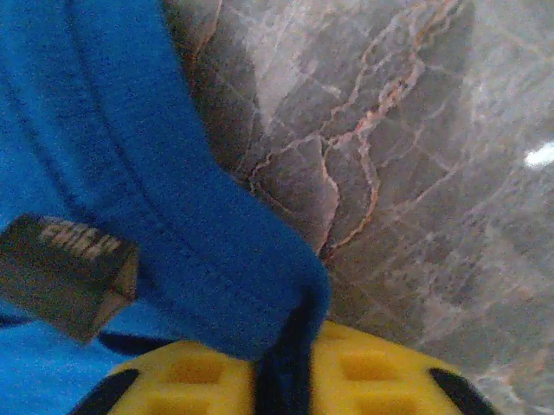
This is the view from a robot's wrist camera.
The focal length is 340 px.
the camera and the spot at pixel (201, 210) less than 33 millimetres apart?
No
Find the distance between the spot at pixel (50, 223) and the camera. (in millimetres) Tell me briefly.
In camera coordinates, the spot at pixel (50, 223) has a depth of 62 millimetres.
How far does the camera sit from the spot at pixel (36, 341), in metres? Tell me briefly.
The estimated depth of the spot at pixel (36, 341) from the camera is 0.103 metres.
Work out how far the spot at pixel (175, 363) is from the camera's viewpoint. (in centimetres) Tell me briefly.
The distance between the lens and the spot at pixel (175, 363) is 6.8 centimetres.
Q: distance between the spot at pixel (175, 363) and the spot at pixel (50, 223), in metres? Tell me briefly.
Going straight from the spot at pixel (175, 363) to the spot at pixel (50, 223) covers 0.036 metres.
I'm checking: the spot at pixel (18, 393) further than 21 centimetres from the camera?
No
